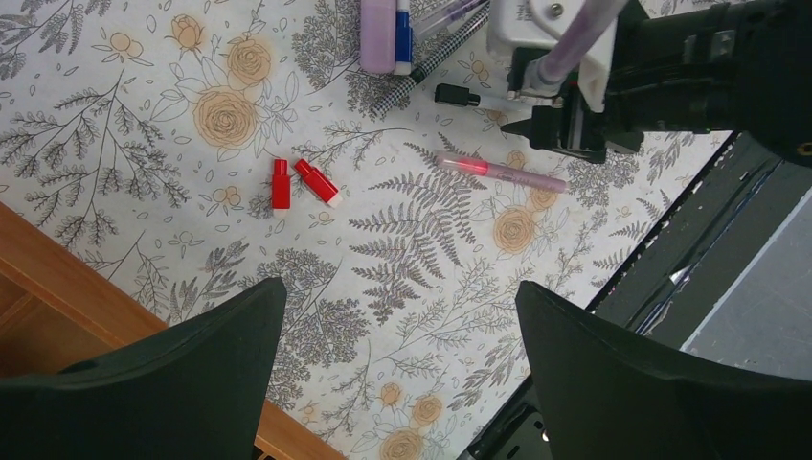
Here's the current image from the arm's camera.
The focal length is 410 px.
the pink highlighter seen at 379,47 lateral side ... left
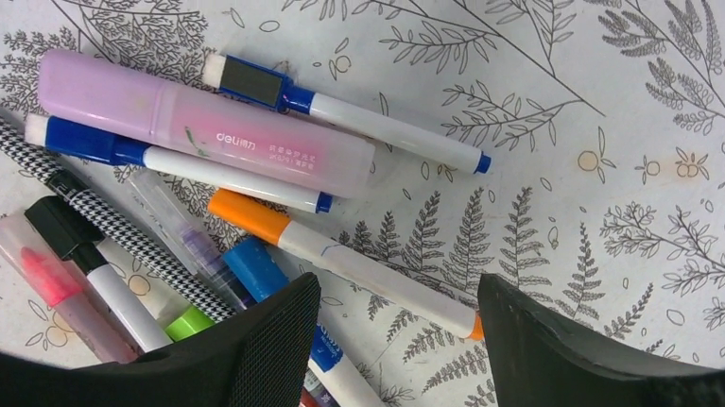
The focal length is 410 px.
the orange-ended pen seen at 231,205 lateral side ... left
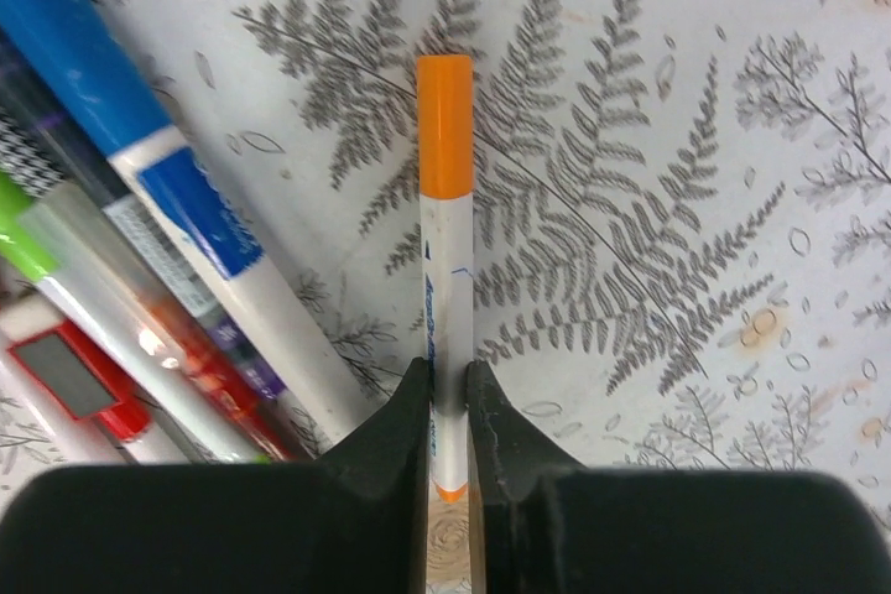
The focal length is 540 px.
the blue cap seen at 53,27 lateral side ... left
